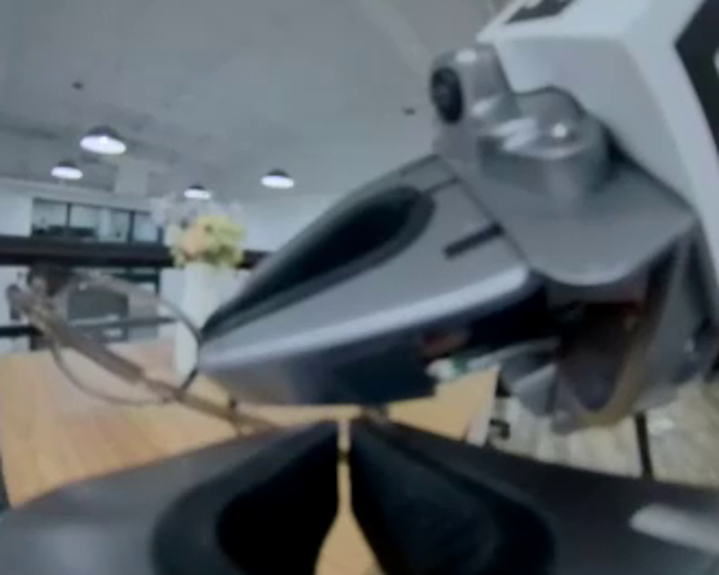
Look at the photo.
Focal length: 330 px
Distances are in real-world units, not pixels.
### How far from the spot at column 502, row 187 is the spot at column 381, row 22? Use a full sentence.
distance from the spot at column 381, row 22 to the spot at column 502, row 187 is roughly 3.999 m

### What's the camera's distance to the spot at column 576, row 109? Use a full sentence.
The camera depth at the spot at column 576, row 109 is 0.067 m.

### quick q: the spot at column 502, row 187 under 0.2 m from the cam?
yes

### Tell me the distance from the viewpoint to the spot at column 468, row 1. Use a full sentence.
The spot at column 468, row 1 sits 2.514 m from the camera.

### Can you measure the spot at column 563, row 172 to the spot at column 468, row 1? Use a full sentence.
The segment joining the spot at column 563, row 172 and the spot at column 468, row 1 has a length of 3.883 m.

